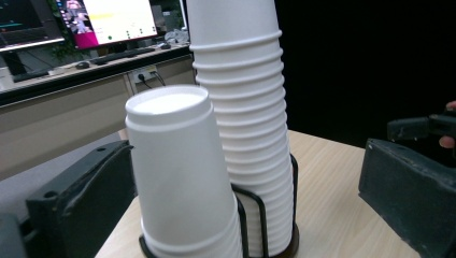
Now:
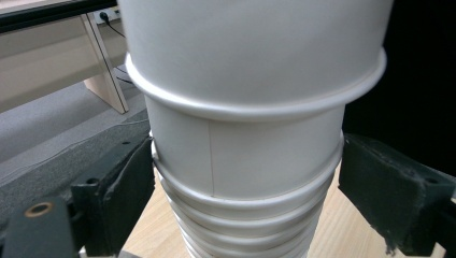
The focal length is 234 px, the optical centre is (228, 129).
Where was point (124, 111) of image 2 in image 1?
hidden
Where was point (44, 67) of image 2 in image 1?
[92, 118]
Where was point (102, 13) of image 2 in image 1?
[140, 74]
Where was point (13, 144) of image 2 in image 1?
hidden
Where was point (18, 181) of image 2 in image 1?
hidden
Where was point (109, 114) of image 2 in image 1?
hidden
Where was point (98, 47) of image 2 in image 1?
hidden
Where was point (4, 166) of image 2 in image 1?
hidden
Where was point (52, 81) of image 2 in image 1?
[96, 130]
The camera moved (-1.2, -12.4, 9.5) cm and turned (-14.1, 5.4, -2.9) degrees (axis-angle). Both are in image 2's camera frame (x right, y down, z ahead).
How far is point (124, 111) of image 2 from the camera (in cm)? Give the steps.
Match in image 1: hidden, so can't triangulate
Estimated depth ~ 160.6 cm
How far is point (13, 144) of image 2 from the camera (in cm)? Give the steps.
Match in image 1: hidden, so can't triangulate
Estimated depth ~ 141.0 cm
